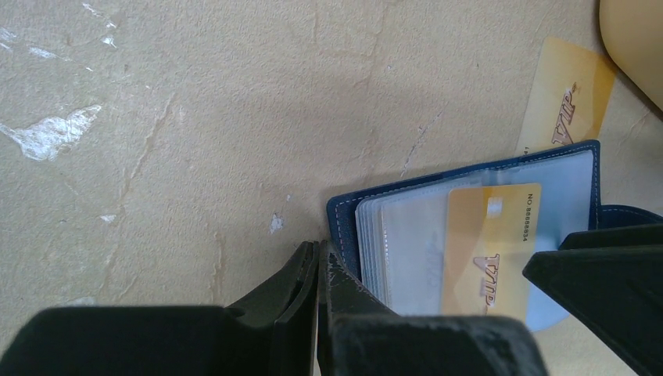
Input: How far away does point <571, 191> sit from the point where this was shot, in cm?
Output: ~17.5 cm.
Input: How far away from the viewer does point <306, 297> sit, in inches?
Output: ~3.4 in.
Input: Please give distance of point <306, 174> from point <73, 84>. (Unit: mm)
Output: ~90 mm.
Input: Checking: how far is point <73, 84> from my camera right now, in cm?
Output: ~11.7 cm.
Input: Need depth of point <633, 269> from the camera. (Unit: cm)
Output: ~11.7 cm.
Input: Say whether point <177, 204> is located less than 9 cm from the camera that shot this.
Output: Nope.
